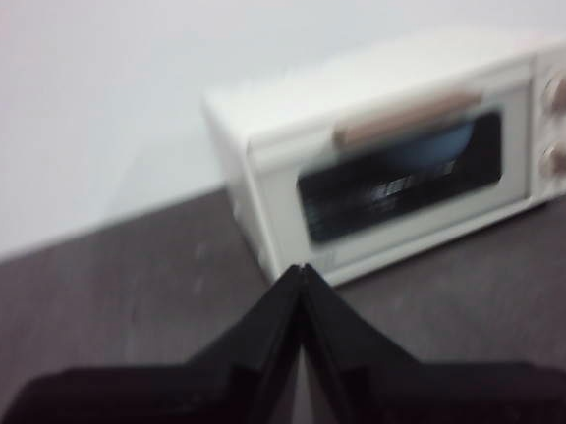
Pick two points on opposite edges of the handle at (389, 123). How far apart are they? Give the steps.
Actual size ≈ 13.6 cm
Edges: (333, 139), (481, 97)
Size in the image = √((481 - 333)² + (139 - 97)²) = 154 px
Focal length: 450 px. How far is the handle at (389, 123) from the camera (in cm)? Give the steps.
Depth = focal length × actual size / size in the image = 450 × 13.6 / 154 = 39.7 cm
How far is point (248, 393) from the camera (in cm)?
6.5
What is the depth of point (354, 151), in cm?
40.4
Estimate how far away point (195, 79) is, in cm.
68.2
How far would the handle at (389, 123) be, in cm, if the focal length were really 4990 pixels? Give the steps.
Depth = focal length × actual size / size in the image = 4990 × 13.6 / 154 = 440.7 cm
